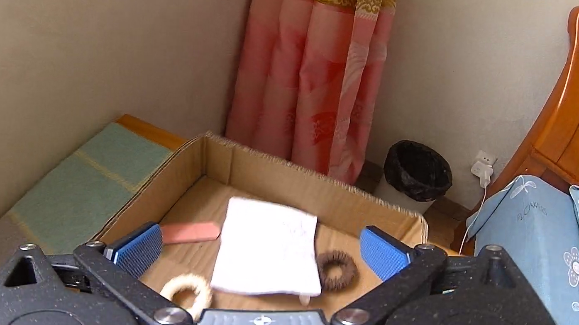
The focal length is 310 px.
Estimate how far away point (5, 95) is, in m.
0.24
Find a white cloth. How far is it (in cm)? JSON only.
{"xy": [267, 249], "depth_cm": 28.2}
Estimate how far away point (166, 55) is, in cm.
48.7
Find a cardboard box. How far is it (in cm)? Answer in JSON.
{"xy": [193, 187], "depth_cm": 33.9}
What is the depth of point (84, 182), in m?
0.33
